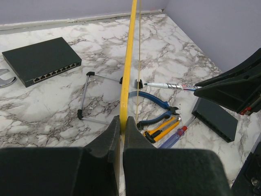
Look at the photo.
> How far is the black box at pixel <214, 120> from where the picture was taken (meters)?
0.526m
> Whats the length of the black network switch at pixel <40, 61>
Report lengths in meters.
0.160m
